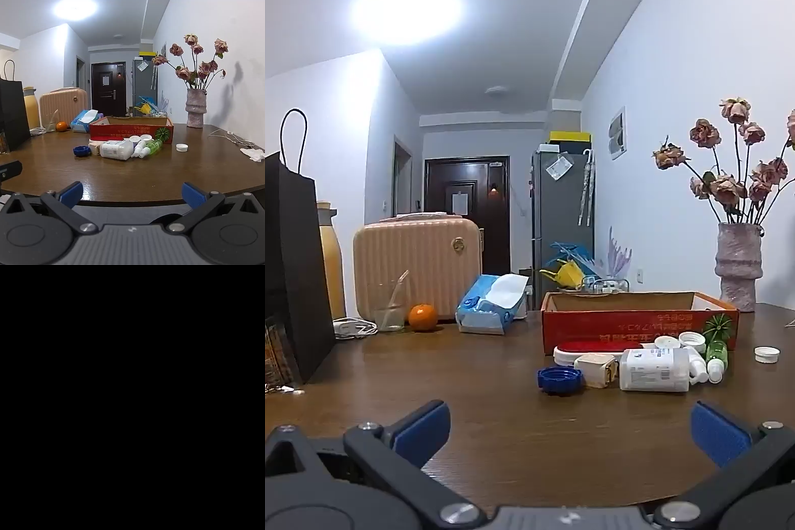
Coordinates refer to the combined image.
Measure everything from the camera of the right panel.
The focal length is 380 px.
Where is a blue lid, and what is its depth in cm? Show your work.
Pixel: (558, 379)
Edges: (537, 380), (584, 380)
Apparent size = 584 - 537 = 47 px
Actual size ≈ 5.6 cm
Distance from the camera = focal length * actual size / apparent size = 380 * 5.6 / 47 = 45.3 cm
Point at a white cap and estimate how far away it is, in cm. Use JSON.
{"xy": [766, 354], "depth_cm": 52.6}
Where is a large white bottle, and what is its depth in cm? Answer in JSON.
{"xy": [652, 370], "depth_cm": 42.7}
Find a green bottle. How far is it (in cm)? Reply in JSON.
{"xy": [716, 354], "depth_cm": 50.3}
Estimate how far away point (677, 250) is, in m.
1.802
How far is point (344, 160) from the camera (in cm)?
250.3
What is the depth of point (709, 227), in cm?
148.6
